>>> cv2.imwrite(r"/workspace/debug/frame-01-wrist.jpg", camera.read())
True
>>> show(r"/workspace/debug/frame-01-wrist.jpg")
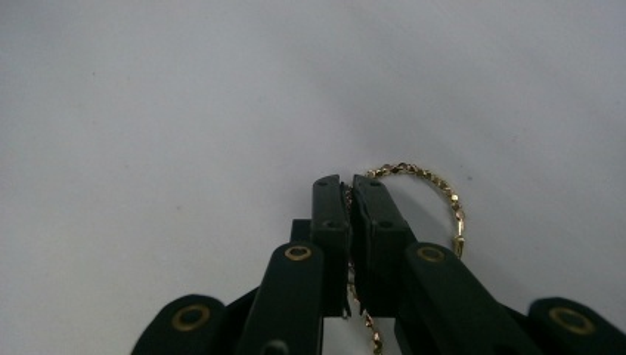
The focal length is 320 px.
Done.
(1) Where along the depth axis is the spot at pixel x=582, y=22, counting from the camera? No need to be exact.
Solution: 12 cm
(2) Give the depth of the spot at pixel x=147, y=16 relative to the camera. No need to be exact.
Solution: 14 cm
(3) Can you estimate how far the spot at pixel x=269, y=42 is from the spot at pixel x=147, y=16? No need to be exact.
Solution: 6 cm
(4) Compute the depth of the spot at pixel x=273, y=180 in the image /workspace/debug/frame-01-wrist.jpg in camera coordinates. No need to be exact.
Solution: 12 cm
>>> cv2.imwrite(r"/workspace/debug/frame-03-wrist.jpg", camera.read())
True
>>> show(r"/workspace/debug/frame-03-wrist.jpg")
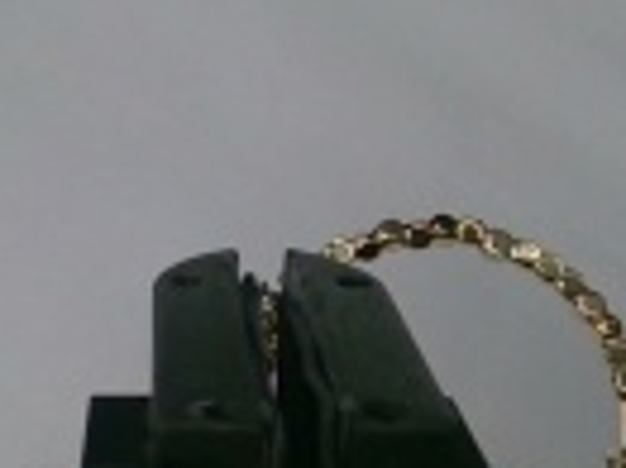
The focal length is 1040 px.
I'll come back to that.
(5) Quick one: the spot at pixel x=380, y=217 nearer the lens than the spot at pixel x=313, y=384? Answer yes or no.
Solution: No
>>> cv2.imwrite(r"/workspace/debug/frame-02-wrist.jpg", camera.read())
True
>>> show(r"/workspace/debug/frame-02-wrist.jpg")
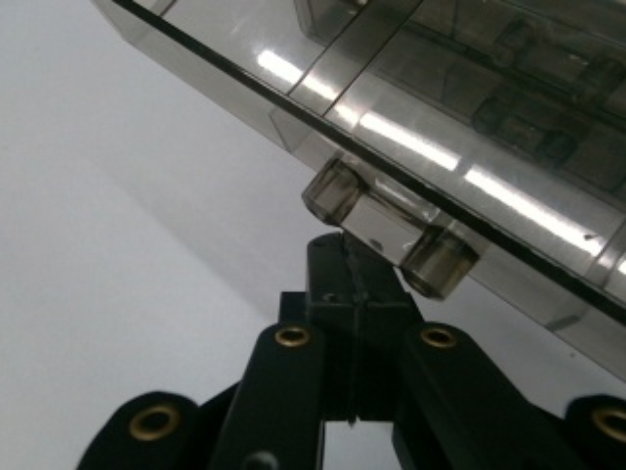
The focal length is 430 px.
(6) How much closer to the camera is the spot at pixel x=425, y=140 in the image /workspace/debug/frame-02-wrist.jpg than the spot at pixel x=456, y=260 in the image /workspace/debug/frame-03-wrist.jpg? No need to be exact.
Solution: 3 cm
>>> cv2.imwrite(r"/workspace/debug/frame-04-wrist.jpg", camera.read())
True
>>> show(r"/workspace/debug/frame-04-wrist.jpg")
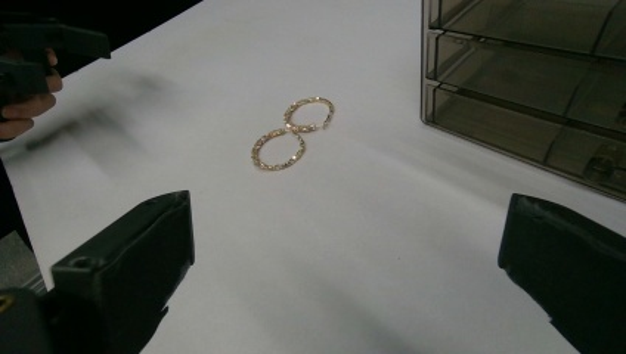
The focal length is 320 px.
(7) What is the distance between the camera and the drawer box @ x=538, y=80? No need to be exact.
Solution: 16 cm
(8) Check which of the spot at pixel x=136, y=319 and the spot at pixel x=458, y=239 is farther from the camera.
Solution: The spot at pixel x=458, y=239
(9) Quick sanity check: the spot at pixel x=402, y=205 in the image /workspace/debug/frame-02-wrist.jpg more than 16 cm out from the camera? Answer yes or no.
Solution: No
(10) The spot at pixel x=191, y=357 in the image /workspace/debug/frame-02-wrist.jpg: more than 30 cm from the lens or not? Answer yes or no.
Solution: No
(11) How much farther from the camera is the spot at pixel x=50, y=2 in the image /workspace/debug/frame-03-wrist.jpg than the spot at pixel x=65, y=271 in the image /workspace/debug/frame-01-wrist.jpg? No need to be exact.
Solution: 13 cm
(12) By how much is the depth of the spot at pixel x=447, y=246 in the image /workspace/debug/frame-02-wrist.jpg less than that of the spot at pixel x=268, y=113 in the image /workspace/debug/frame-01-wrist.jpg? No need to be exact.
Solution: 6 cm
